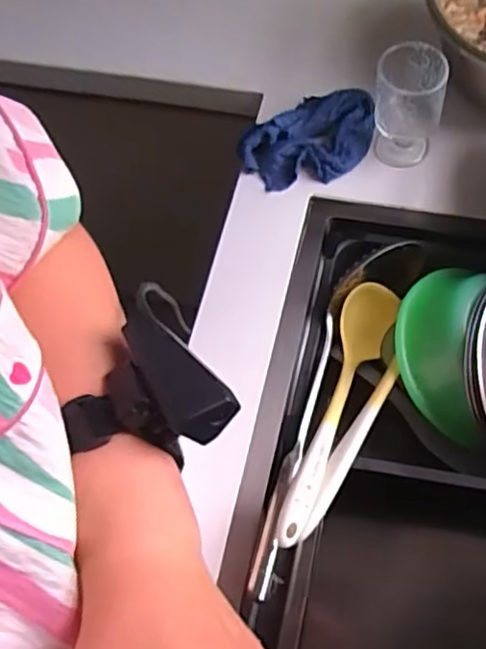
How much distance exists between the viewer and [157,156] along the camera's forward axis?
0.868m

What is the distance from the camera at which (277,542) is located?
19.26 inches

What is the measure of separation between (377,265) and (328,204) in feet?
0.281

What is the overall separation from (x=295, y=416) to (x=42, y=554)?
32.9 cm

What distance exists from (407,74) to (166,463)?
0.480 m

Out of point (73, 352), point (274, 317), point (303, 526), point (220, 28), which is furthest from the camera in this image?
point (220, 28)

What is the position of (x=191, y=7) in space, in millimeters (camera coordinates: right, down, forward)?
(-66, -471, 931)

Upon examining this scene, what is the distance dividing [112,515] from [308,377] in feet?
1.060

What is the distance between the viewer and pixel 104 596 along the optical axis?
26.1 centimetres

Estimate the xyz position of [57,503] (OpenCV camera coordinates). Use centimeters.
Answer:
(-7.3, 7.4, 26.6)

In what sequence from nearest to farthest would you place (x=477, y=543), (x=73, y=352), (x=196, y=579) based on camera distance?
(x=196, y=579) → (x=73, y=352) → (x=477, y=543)

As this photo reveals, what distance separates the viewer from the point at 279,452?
1.775 feet

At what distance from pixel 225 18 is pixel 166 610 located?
86.8 centimetres

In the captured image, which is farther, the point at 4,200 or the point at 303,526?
the point at 303,526

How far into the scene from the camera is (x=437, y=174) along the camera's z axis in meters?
0.642

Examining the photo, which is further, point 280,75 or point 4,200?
point 280,75

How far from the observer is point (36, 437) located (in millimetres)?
252

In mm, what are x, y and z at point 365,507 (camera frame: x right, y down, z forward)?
(187, 274, 871)

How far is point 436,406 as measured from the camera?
0.545 m

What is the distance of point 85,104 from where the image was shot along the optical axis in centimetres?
86.3

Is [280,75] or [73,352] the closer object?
[73,352]

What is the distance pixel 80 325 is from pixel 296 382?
28.0cm

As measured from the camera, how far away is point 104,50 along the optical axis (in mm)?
1022
